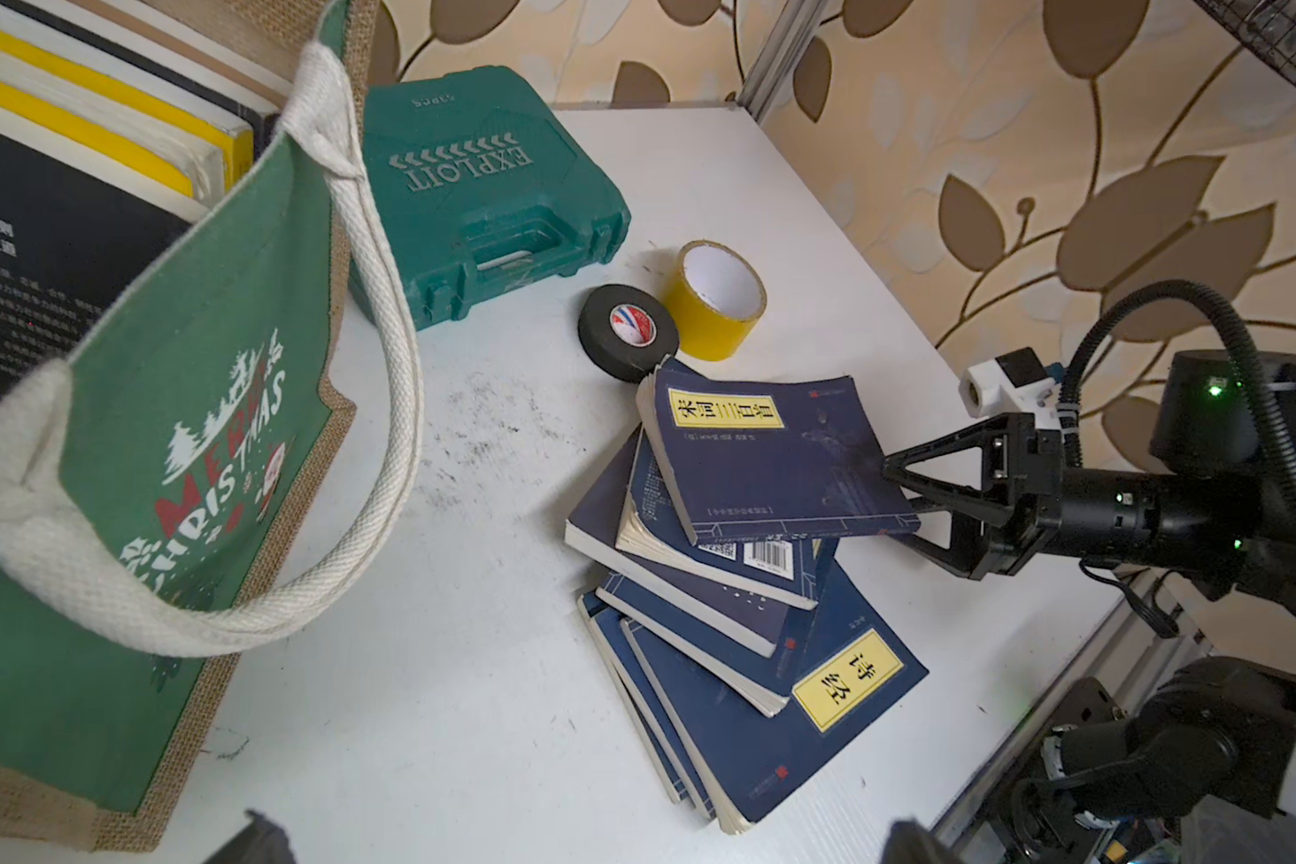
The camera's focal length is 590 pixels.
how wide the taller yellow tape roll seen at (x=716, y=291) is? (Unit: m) 0.08m.
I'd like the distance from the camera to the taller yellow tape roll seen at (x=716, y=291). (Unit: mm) 519mm.
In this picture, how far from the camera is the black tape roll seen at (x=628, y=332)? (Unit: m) 0.49m.
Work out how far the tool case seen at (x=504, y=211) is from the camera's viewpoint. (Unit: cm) 46cm.
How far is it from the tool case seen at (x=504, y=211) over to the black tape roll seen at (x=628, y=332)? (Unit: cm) 13cm.
